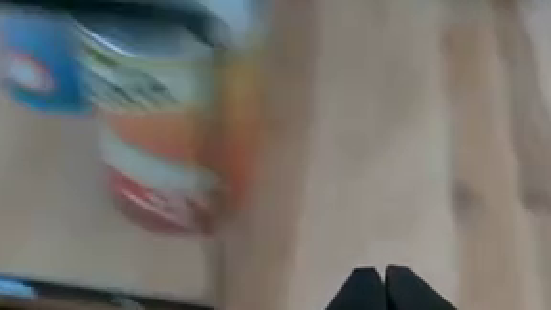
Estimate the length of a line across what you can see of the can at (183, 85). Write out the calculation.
Actual span: about 6.1 cm
Edges: (87, 85), (257, 85)
Span in pixels = 257 - 87 = 170 px
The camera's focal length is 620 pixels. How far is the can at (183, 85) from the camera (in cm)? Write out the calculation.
Depth = focal length * actual span / span in pixels = 620 * 6.1 / 170 = 22.2 cm
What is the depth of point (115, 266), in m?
0.258
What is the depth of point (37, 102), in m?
0.306
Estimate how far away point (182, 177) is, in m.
0.243
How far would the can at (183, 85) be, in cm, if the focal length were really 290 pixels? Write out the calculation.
Depth = focal length * actual span / span in pixels = 290 * 6.1 / 170 = 10.4 cm
